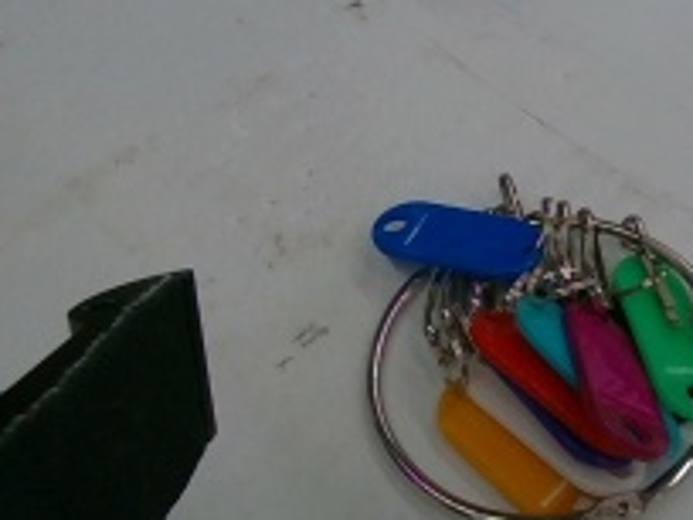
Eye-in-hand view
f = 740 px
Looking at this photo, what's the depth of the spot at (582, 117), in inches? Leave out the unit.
8.9
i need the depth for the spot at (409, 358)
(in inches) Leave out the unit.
7.3
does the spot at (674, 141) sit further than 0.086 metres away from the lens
yes
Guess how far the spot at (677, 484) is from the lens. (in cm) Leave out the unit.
15.2
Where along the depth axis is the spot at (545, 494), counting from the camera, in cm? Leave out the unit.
15.3
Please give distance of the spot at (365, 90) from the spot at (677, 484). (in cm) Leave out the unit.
16.0
